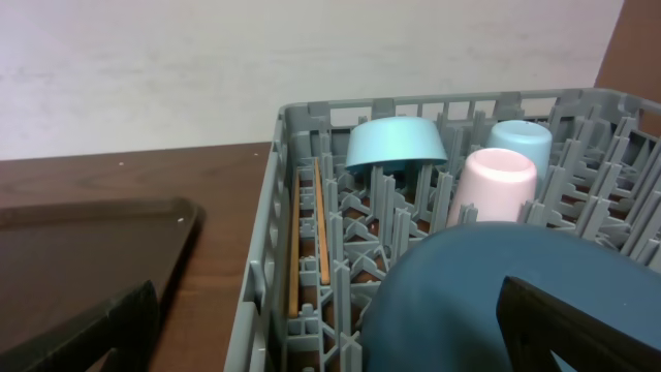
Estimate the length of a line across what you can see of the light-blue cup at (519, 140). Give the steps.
Actual span: about 6.4 cm
Edge pixels: (499, 123), (548, 164)
Span in the image = sqrt((548 - 499)^2 + (164 - 123)^2) = 64 px
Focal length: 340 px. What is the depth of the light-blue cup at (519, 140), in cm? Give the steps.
Distance = focal length * actual span / span in the image = 340 * 6.4 / 64 = 34.0 cm
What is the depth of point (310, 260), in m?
0.320
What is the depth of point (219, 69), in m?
0.542
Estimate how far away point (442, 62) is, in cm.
56.1
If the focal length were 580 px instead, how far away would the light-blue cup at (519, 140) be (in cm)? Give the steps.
Distance = focal length * actual span / span in the image = 580 * 6.4 / 64 = 58.0 cm
